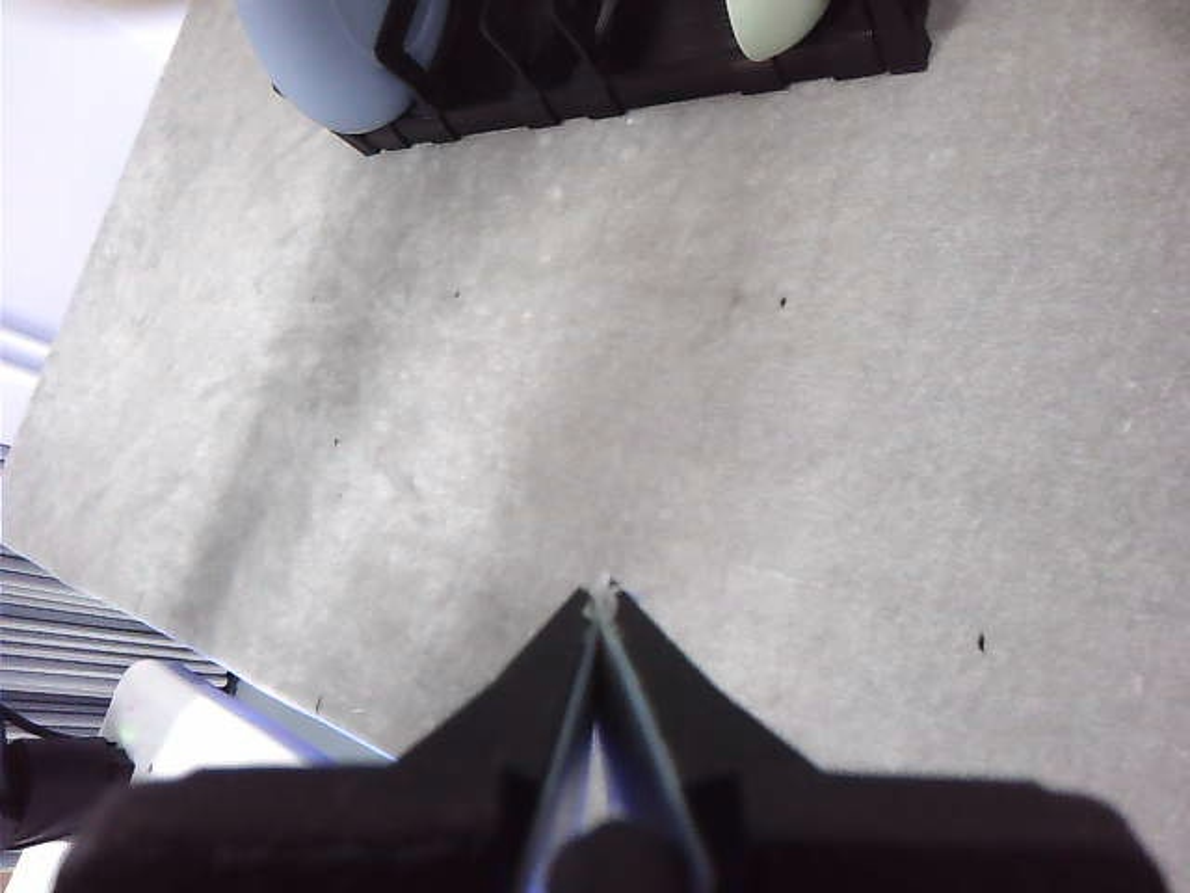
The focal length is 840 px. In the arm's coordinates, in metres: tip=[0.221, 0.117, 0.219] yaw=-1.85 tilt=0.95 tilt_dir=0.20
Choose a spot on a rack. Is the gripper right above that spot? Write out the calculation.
Rack: at (612, 66)
Going straight down, the gripper lands at: (934, 734)
Offset right in the picture ≈ -0.108 m
Offset up in the picture ≈ 0.353 m
Picture right, in the arm's axes = (cos(yaw), sin(yaw)) = (cos(-1.85), sin(-1.85)) = (-0.276, -0.961)
Picture up, in the arm's axes = (-sin(yaw), cos(yaw)) = (0.961, -0.276)
Move = offset right * picture right + offset up * picture up = -0.108 * (-0.276, -0.961) + 0.353 * (0.961, -0.276) = (0.369, 0.006) m
Goal = tip + move = (0.221, 0.117) + (0.369, 0.006) = (0.590, 0.123) m
Length of the move = sqrt(0.369^2 + 0.006^2) = 0.369 m
Lined up (within 0.02 m)? 0.369 >= 0.02, so no
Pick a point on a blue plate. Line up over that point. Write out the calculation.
Blue plate: at (328, 56)
Going straight down, the gripper lands at: (934, 734)
Offset right in the picture ≈ -0.245 m
Offset up in the picture ≈ 0.361 m
Picture right, in the arm's axes = (cos(yaw), sin(yaw)) = (cos(-1.85), sin(-1.85)) = (-0.276, -0.961)
Picture up, in the arm's axes = (-sin(yaw), cos(yaw)) = (0.961, -0.276)
Move = offset right * picture right + offset up * picture up = -0.245 * (-0.276, -0.961) + 0.361 * (0.961, -0.276) = (0.415, 0.136) m
Goal = tip + move = (0.221, 0.117) + (0.415, 0.136) = (0.636, 0.253) m
Length of the move = sqrt(0.415^2 + 0.136^2) = 0.437 m
Lined up to begin with (within 0.02 m)? 0.437 >= 0.02, so no
